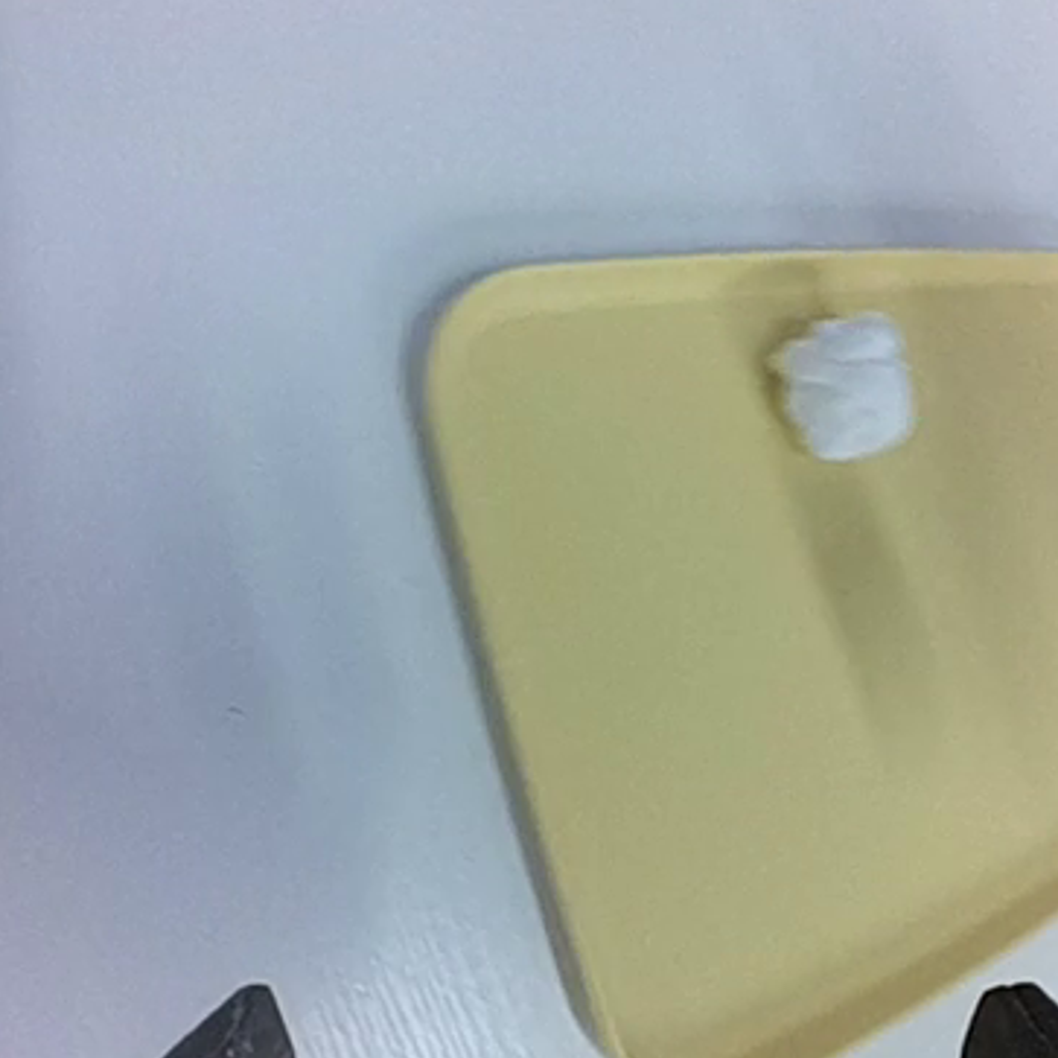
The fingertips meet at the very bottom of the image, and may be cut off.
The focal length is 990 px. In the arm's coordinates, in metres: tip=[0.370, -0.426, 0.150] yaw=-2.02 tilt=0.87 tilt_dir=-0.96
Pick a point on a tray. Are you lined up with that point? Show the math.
Tray: pixel (616, 587)
Going straight down, the gripper lands at: (353, 918)
Error right in the image ≈ 0.063 m
Error up in the image ≈ 0.084 m
Image right, in the arm's axes = (cos(yaw), sin(yaw)) = (cos(-2.02), sin(-2.02)) = (-0.434, -0.901)
Image up, in the arm's axes = (-sin(yaw), cos(yaw)) = (0.901, -0.434)
Move = error right × image right + error up × image up = 0.063 × (-0.434, -0.901) + 0.084 × (0.901, -0.434) = (0.048, -0.093) m
Target = tip + move = (0.370, -0.426) + (0.048, -0.093) = (0.418, -0.519) m
Length of the move = √(0.048² + (-0.093)²) = 0.105 m
Lined up (within 0.02 m)? 0.105 ≥ 0.02, so no
